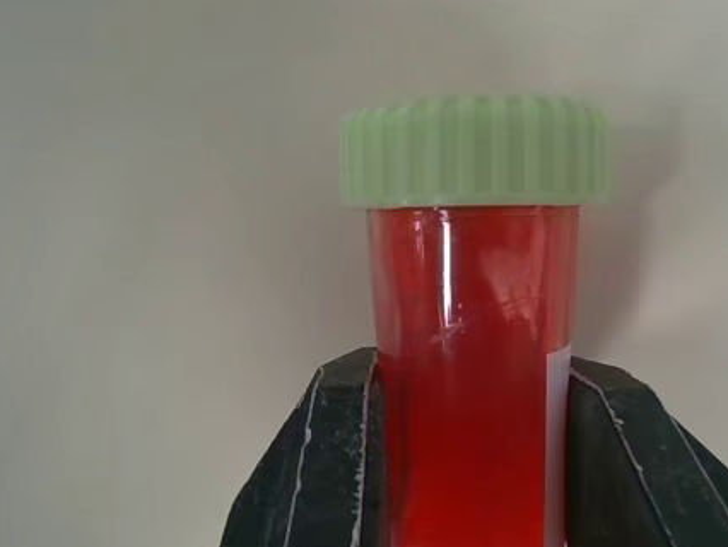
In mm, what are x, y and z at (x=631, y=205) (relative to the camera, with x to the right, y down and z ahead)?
(42, -11, 104)

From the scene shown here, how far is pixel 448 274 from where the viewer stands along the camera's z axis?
3.10 inches

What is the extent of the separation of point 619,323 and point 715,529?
0.052 m

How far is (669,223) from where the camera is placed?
10.4 centimetres

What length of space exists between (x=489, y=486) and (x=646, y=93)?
2.54 inches

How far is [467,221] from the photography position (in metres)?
0.077

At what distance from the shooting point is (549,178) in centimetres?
7.4

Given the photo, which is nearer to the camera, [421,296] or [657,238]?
[421,296]

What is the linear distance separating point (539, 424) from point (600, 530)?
14 millimetres

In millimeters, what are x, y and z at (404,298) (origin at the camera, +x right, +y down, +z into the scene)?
(5, 3, 82)

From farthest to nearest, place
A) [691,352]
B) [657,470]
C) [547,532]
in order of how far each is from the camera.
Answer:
[691,352] → [547,532] → [657,470]

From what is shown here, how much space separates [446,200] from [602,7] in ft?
0.164

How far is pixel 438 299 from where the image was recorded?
0.261 feet

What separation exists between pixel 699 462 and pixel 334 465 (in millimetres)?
37

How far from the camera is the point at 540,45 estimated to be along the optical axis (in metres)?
0.103

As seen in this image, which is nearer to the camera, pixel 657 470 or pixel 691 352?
pixel 657 470

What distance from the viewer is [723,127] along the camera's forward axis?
10.1 cm

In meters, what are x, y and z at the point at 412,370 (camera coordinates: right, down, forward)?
(0.006, 0.012, 0.082)

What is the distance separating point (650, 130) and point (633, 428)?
5.3 cm

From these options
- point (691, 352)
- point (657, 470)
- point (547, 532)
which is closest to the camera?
point (657, 470)

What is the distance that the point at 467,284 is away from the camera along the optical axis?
0.078 metres

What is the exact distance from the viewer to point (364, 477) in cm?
6.5

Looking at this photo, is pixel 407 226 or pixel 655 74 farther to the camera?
pixel 655 74
